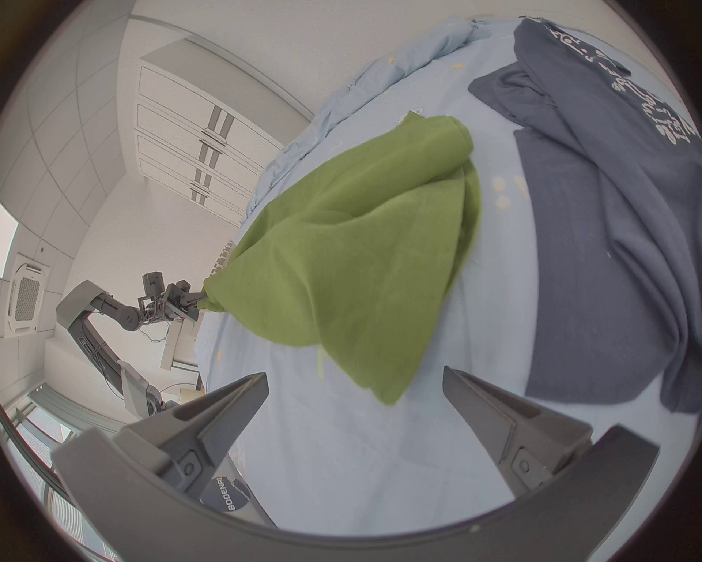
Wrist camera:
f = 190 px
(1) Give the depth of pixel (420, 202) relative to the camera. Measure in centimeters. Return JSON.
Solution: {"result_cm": 11.5}
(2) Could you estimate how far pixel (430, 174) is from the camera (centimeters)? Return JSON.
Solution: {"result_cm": 12.0}
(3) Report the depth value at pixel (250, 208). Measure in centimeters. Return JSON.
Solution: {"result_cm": 111.1}
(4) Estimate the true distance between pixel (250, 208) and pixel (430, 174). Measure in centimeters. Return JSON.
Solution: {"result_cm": 128.3}
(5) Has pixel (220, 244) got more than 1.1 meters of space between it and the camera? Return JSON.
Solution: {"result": true}
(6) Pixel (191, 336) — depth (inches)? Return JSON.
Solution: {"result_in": 95.1}
